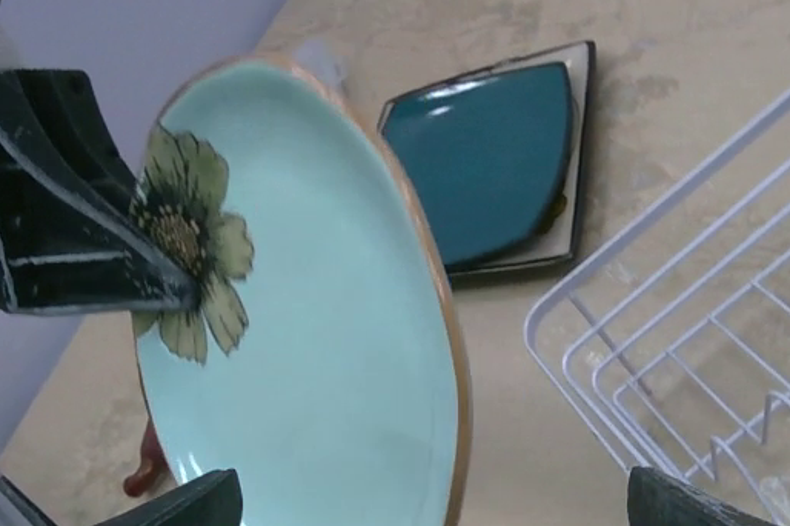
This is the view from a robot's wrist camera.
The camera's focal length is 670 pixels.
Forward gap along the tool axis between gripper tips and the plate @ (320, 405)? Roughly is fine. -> Roughly 6 centimetres.
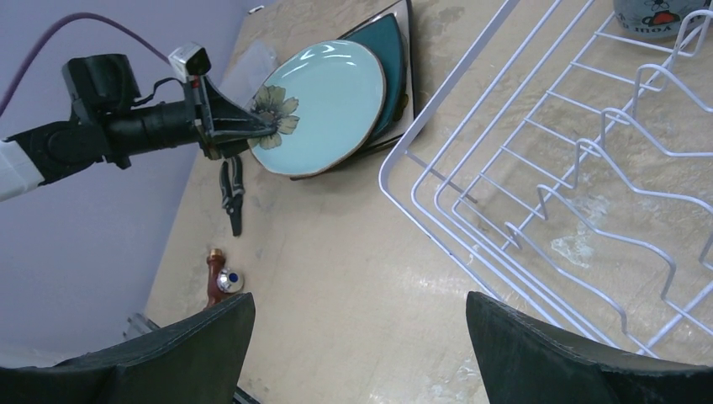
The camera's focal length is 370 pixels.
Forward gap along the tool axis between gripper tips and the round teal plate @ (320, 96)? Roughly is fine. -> Roughly 37 centimetres.
